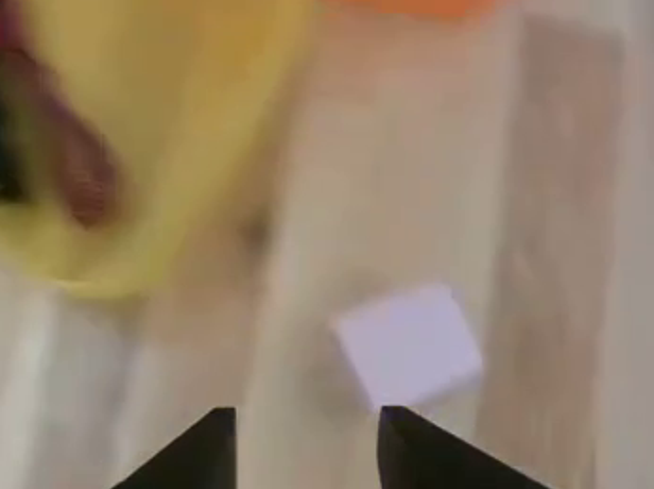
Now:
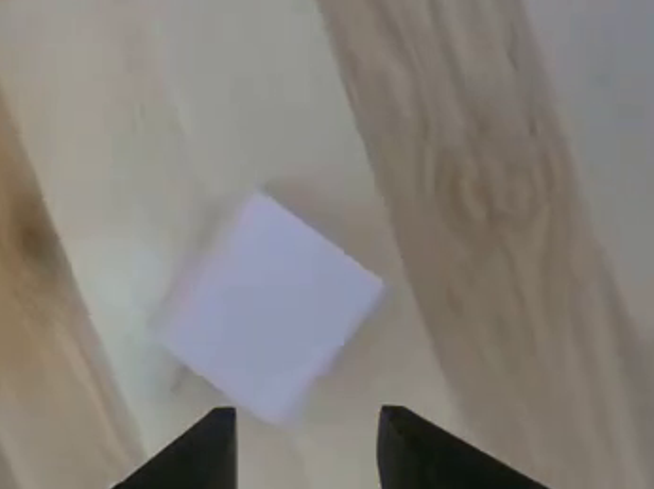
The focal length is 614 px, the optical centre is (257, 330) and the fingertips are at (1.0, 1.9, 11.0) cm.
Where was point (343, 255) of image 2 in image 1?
[469, 333]
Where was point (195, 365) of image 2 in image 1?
[357, 357]
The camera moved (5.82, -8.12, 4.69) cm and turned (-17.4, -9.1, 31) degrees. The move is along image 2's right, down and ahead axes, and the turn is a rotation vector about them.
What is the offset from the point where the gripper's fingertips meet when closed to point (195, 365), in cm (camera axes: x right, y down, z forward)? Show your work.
Match in image 1: (357, 357)
Lens distortion: small
Without the rotation = (357, 357) rotated by (17.4, 9.1, -31) degrees = (411, 84)
Parallax in y = 84 − 365 = -281 px
Pixels from centre = 84 − 330 = -246 px
Depth = (focal length × move down − pixels from centre × move ahead) / parallax = (614 × (-8.12) − (-246) × 4.69) / (-281) = (-4985.68 − (-1153.74)) / (-281) = -3831.94 / (-281) = 13.6 cm
Right of the camera = (x − centre x) × depth / focal length = (195 − 257) × 13.6 / 614 = -1.4 cm
Down from the camera = (y − centre y) × depth / focal length = (365 − 330) × 13.6 / 614 = 0.8 cm
Offset = (right, down, depth) − fingertips = (-1.4, 0.8, 13.6) − (1.0, 1.9, 11.0) = (-2.4, -1.1, 2.6) cm
Is that point where the fingertips would close? no
